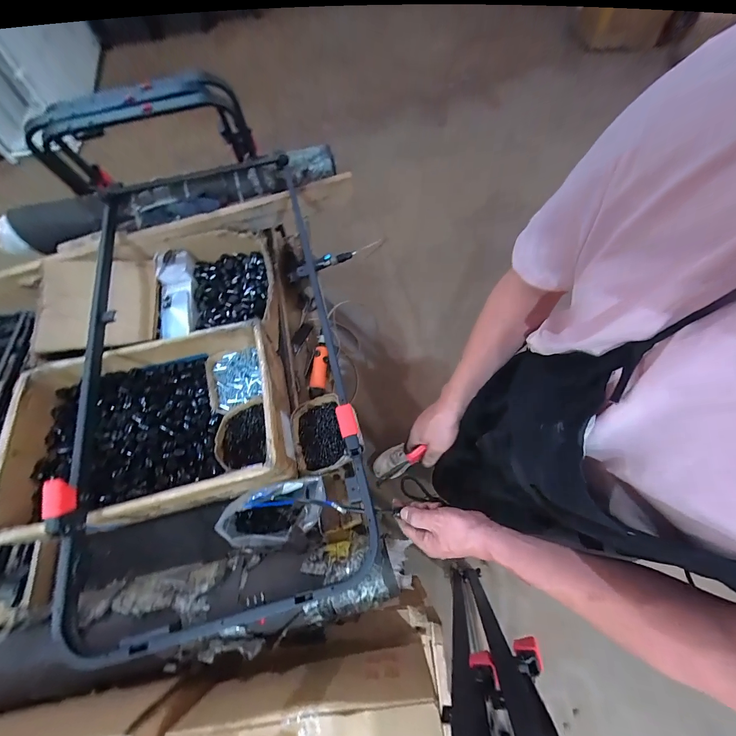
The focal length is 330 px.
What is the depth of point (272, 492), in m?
0.63
